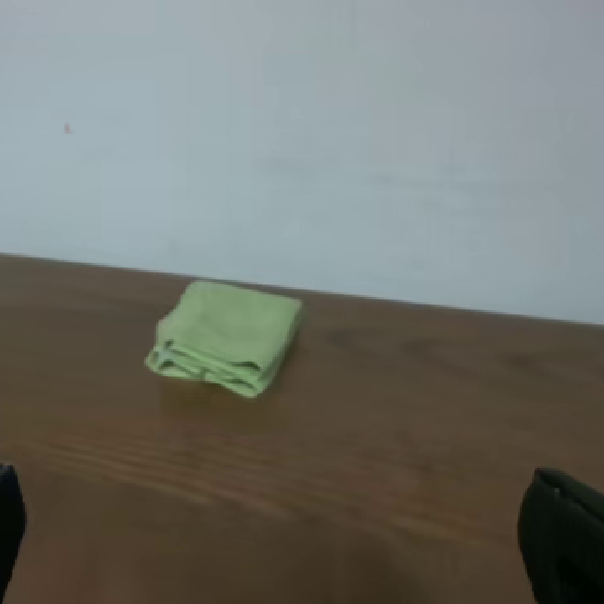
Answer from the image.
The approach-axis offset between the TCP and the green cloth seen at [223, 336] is 40cm.
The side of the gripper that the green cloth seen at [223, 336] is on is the left.
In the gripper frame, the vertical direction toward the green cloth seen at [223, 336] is down.
